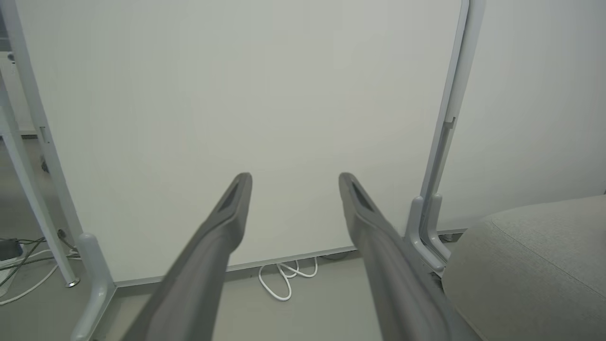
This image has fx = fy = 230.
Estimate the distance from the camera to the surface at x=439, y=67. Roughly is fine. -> ~620 mm
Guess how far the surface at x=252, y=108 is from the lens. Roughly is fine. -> ~543 mm
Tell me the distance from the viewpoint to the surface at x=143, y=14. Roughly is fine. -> ~432 mm
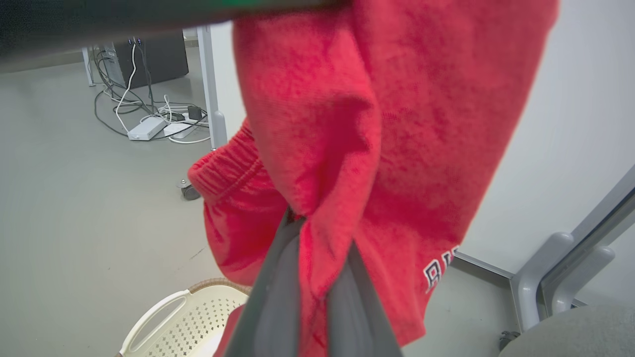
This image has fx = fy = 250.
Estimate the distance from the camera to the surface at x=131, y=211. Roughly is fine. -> ~725 mm
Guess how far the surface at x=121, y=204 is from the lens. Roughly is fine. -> ~744 mm
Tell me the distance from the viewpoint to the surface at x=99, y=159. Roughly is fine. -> ~919 mm
